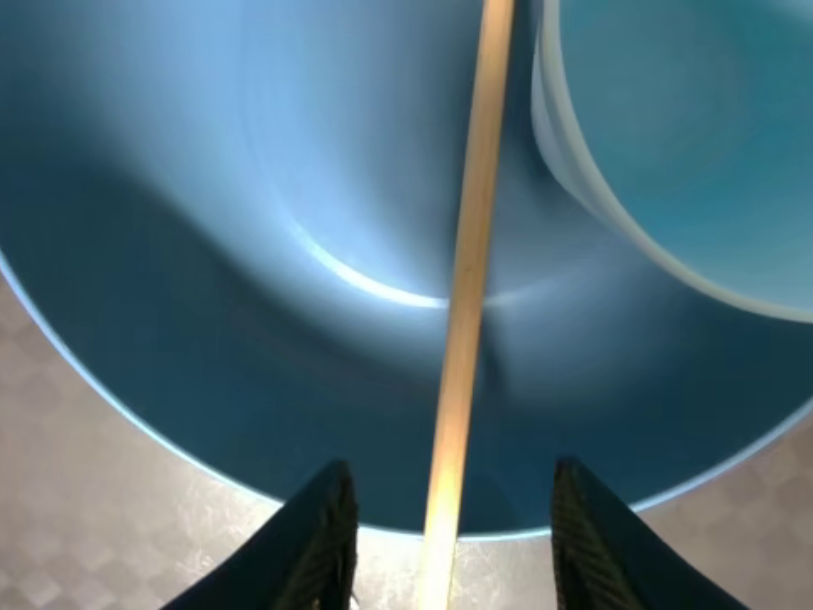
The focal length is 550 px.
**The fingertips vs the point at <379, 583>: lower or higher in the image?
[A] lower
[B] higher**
B

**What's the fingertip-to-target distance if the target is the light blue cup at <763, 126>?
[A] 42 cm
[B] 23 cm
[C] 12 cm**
C

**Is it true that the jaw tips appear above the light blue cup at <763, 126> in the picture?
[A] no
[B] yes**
A

